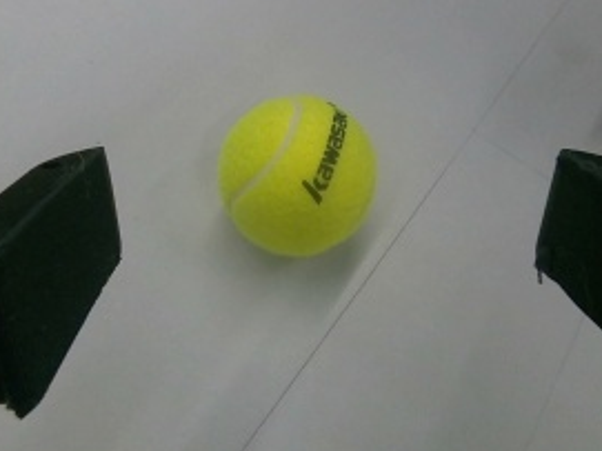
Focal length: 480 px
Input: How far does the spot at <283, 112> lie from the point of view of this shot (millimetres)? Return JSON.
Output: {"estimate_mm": 182}
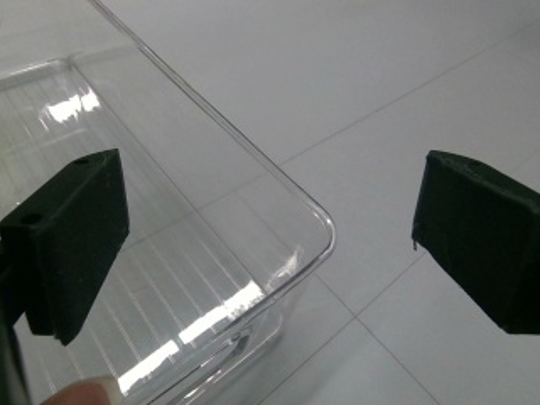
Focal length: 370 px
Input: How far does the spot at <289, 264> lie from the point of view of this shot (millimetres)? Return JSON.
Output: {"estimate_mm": 183}
